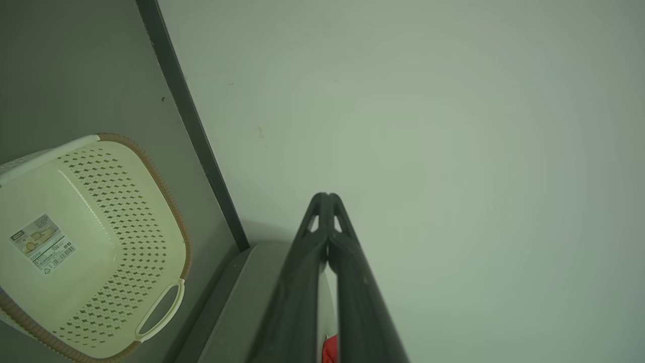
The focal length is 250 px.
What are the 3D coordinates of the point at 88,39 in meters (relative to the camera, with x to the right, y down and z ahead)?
(-0.433, -0.284, 0.416)

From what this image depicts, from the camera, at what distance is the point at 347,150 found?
610 millimetres

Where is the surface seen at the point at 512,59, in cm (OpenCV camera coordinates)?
(37.4, -26.5, 46.6)

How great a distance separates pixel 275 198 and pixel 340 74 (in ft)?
1.273

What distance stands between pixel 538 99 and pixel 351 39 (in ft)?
1.314

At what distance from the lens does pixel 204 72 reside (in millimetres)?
560

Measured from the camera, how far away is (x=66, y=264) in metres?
0.377

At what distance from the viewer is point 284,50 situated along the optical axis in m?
0.512

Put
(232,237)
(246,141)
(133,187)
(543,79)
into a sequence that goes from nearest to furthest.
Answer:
(133,187) → (543,79) → (246,141) → (232,237)

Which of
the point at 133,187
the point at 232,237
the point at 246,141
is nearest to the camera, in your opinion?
the point at 133,187

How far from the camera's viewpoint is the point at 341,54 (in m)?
0.501

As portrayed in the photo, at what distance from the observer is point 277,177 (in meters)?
0.687

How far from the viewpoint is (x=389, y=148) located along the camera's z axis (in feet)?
1.949

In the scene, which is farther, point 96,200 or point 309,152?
point 309,152

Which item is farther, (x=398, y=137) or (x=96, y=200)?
(x=398, y=137)

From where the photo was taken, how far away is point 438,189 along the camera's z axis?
623mm

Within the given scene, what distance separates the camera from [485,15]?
17.20 inches

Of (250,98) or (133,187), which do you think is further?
(250,98)

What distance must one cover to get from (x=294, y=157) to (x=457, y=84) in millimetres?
407

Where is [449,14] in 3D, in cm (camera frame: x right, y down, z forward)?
(23.5, -33.6, 44.3)

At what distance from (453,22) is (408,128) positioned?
0.214 m

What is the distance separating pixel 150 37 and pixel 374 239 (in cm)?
76.2

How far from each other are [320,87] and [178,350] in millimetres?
727
